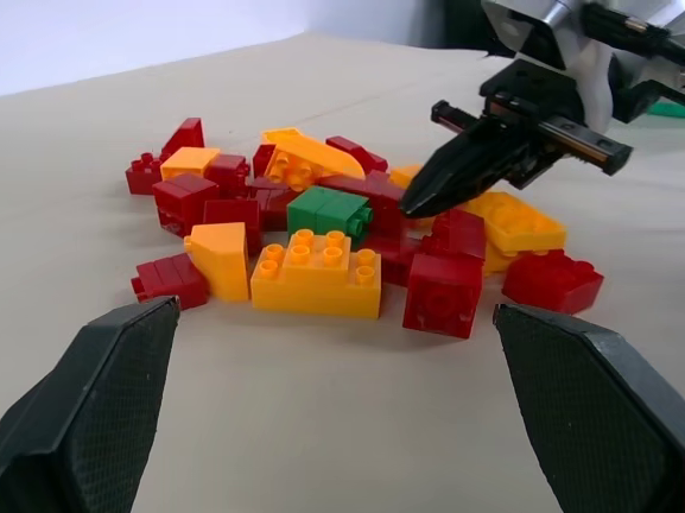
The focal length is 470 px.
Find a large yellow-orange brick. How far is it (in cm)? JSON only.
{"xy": [216, 246], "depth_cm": 22.3}
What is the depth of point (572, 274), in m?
0.22
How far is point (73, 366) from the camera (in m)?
0.07
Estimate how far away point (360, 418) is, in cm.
17.6
